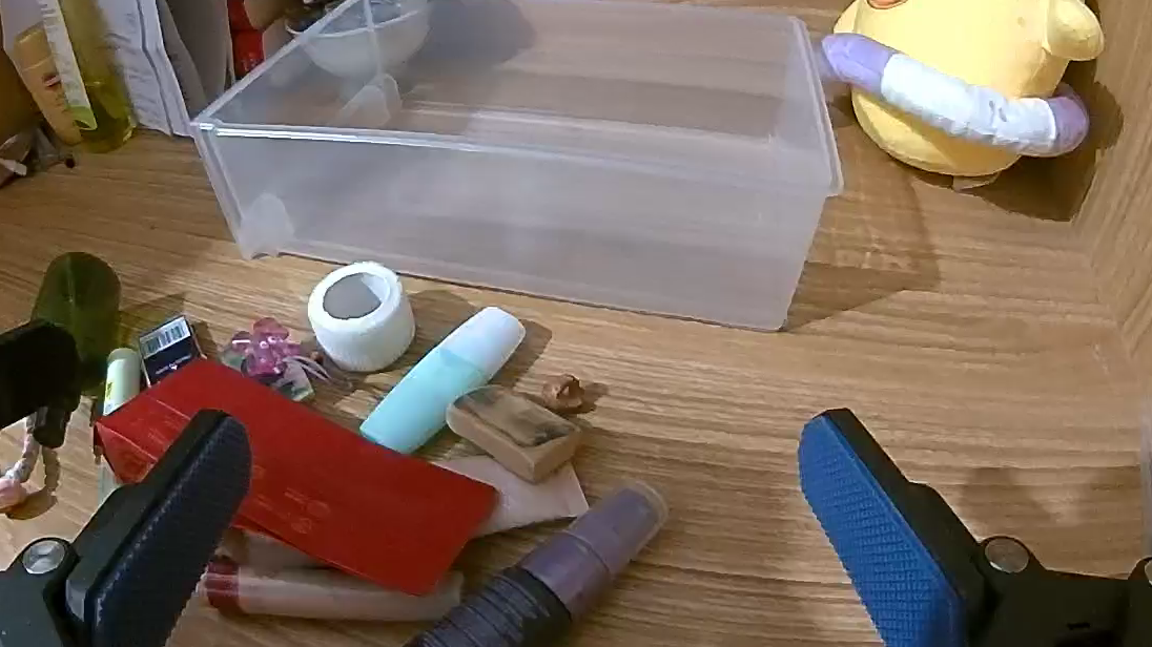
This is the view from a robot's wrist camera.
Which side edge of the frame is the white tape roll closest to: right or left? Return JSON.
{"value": "left"}

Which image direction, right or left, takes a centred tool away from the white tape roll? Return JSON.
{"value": "right"}

